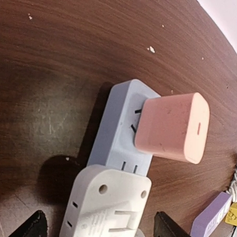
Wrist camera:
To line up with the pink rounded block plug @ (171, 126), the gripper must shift right.
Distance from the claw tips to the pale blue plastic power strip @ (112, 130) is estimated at 6.0 cm.
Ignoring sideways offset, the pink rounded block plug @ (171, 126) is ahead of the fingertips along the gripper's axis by 2.8 cm.
